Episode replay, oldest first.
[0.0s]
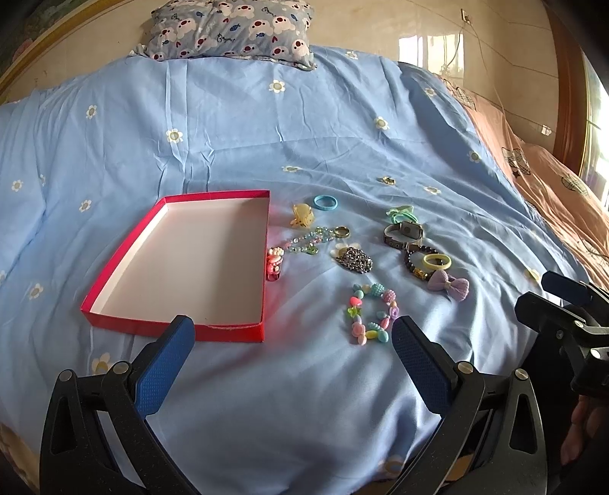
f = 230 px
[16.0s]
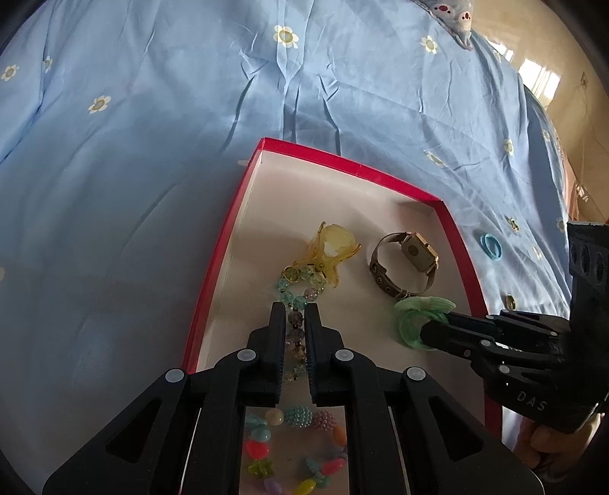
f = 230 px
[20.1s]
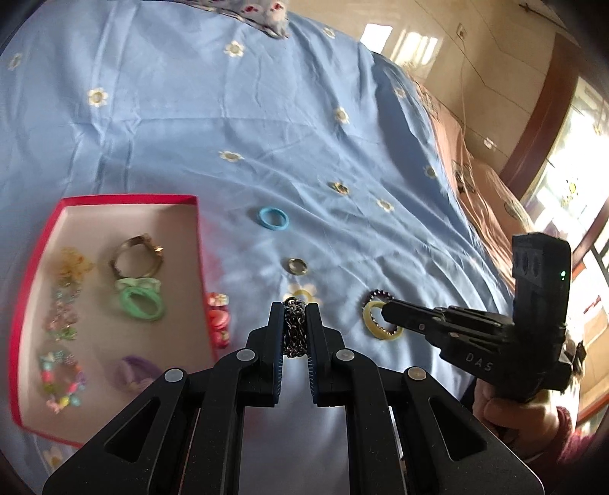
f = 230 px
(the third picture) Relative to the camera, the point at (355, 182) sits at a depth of 517 millimeters.
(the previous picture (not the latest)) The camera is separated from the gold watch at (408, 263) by 187 millimeters.
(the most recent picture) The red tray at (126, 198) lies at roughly 248 millimeters from the camera.
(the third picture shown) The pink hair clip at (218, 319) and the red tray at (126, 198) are 206 millimeters apart.
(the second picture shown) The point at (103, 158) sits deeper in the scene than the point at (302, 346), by 61 millimeters.
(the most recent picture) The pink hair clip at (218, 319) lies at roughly 203 millimeters from the camera.
